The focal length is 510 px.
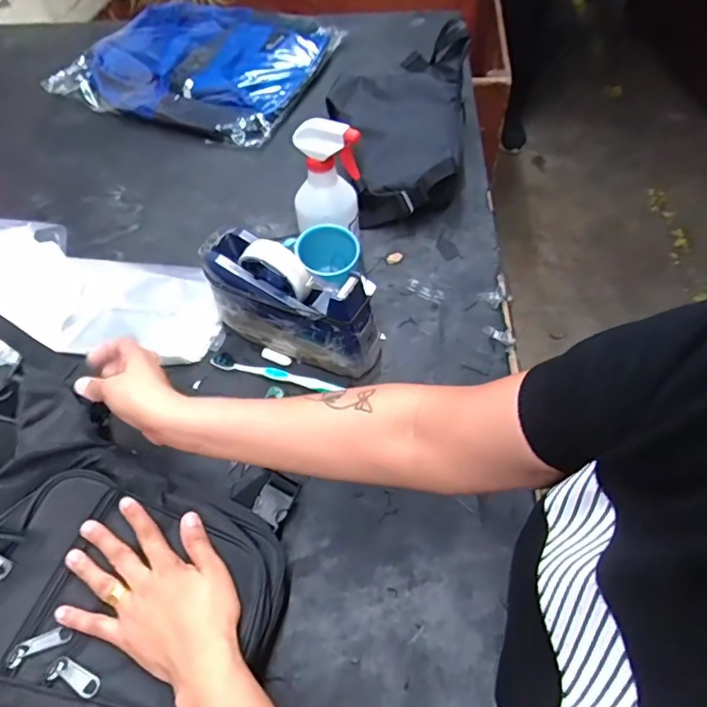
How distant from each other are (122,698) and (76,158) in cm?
81.8

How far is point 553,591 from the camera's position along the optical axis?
0.274 meters

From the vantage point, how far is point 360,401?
1.310 feet

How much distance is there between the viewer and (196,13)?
1037 mm

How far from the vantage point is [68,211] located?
797mm

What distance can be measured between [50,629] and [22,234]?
51.7 centimetres

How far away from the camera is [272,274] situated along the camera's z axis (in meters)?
0.548

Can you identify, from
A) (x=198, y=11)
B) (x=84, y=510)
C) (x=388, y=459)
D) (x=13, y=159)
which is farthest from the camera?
(x=198, y=11)

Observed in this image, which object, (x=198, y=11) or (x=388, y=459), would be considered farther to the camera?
(x=198, y=11)

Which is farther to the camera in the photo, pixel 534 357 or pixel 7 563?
pixel 534 357

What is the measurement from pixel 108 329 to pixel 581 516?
0.557 metres

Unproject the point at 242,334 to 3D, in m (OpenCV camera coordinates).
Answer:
(-0.136, -0.023, 0.623)

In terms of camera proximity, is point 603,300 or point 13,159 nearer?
point 13,159

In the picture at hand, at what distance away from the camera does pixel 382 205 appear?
715 millimetres

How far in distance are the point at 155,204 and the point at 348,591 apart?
62.5 centimetres

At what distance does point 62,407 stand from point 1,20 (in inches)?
52.34

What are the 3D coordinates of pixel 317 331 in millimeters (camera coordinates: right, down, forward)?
(-39, -24, 548)

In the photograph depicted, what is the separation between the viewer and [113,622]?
1.318 feet

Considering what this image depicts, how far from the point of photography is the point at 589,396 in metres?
0.275

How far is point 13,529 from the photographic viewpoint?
1.368 feet

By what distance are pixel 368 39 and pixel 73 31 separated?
0.635 metres

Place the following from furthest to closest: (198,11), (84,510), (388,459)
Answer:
(198,11) > (84,510) > (388,459)

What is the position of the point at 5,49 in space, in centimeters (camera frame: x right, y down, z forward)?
(-71.8, -62.8, 105.2)
